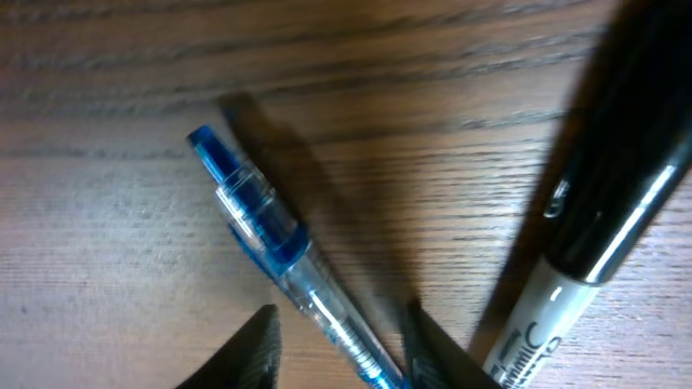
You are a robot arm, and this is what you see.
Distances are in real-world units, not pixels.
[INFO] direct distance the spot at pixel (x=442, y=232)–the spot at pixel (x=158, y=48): 7.0 centimeters
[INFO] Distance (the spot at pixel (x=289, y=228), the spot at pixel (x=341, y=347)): 3.9 centimeters
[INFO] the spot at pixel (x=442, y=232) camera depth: 8.0 centimeters
